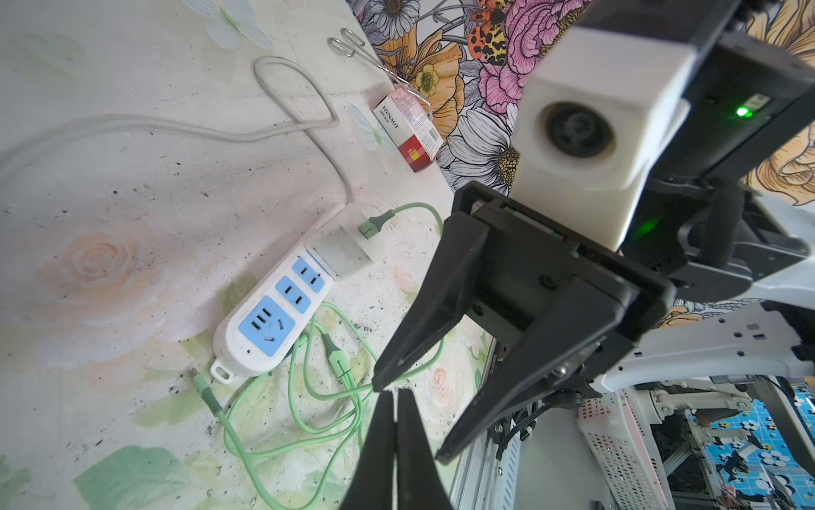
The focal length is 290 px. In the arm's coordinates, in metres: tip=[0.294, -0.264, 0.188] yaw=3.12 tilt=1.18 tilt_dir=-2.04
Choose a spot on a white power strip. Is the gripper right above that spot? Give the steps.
White power strip: at (259, 332)
Where the gripper would land: (216, 416)
Error right in the picture ≈ 0.007 m
Error up in the picture ≈ 0.054 m
Picture right, in the arm's axes = (cos(yaw), sin(yaw)) = (cos(3.12), sin(3.12)) = (-1.000, 0.022)
Picture up, in the arm's axes = (-sin(yaw), cos(yaw)) = (-0.022, -1.000)
Move = error right × picture right + error up × picture up = 0.007 × (-1.000, 0.022) + 0.054 × (-0.022, -1.000) = (-0.008, -0.054) m
Target = tip + move = (0.294, -0.264) + (-0.008, -0.054) = (0.286, -0.318) m
Distance to move = √((-0.008)² + (-0.054)²) = 0.055 m
Lined up (within 0.02 m)? 0.055 ≥ 0.02, so no
